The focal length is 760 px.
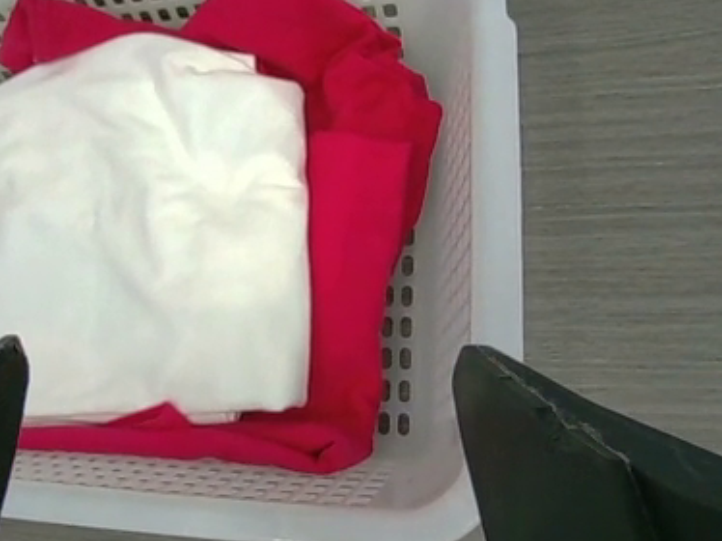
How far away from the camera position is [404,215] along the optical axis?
367mm

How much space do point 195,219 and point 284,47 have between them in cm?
9.4

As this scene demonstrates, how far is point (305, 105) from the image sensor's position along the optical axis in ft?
1.245

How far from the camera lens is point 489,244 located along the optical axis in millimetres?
281

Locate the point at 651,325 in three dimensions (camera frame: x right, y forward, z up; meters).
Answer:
(0.132, 0.365, -0.025)

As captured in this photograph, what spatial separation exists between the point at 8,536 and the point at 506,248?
1.003ft

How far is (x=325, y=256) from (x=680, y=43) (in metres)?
0.216

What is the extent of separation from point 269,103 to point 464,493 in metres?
0.202

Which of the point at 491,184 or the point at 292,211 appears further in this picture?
the point at 292,211

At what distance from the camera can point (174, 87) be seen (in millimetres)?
357

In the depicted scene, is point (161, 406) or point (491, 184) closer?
point (491, 184)

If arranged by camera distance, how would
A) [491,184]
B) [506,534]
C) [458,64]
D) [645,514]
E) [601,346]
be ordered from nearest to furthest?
[645,514] < [506,534] < [491,184] < [458,64] < [601,346]

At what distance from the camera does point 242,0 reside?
1.146 ft

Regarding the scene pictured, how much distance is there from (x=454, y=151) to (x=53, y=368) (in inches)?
8.58

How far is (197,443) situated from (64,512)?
72 mm

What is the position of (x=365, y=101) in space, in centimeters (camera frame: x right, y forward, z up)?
(0.2, 36.6, 8.1)

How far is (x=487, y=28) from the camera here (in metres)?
0.305

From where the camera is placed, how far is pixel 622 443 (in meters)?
0.099

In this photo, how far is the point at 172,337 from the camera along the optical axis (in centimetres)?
34.4

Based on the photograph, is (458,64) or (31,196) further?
(31,196)

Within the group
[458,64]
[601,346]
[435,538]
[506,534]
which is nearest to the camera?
[506,534]

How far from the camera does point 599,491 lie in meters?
0.095

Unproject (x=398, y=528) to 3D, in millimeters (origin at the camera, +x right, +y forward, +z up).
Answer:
(12, 257, -86)
